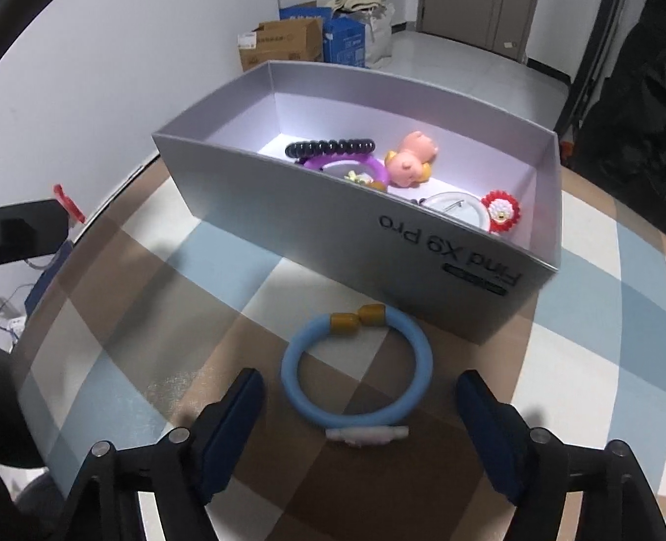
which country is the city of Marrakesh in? Marrakesh is in Morocco.
Tell me: the box at pixel 305,207 or pixel 237,268, which is nearer the camera? The box at pixel 305,207
Which of these two is further from the camera: pixel 480,130, pixel 155,124? Pixel 155,124
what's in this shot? A gripper's two dark fingers are over a checked tablecloth with a blue ring-shaped band between them, and behind it is a grey box holding small trinkets and hair ties.
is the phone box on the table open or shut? It's open, with no lid on it.
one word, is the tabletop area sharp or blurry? Sharp
Measure the straight-line distance from the box at pixel 305,207 to pixel 507,99. ~1.50 m
